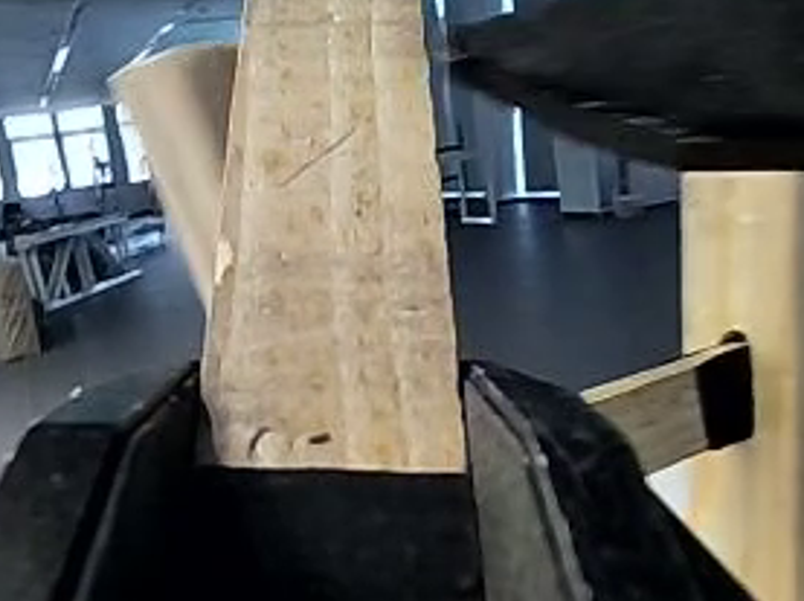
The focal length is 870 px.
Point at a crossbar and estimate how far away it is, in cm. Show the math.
Pixel: (680, 402)
Edges: (666, 367), (700, 454)
Span in pixels = √((700 - 666)² + (454 - 367)²) = 93 px
True span ≈ 2.5 cm
Depth = focal length × true span / span in pixels = 870 × 2.5 / 93 = 23.4 cm
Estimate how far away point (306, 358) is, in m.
0.093
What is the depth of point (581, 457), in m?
0.068
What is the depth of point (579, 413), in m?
0.075
